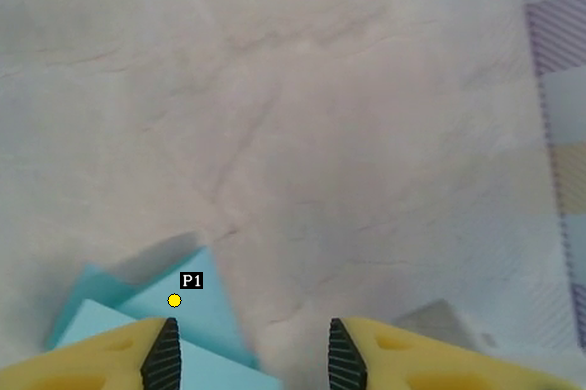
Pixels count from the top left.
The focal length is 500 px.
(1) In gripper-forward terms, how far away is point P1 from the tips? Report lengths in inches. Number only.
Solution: 3.0
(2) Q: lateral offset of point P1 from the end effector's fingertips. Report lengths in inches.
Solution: 1.1 to the left
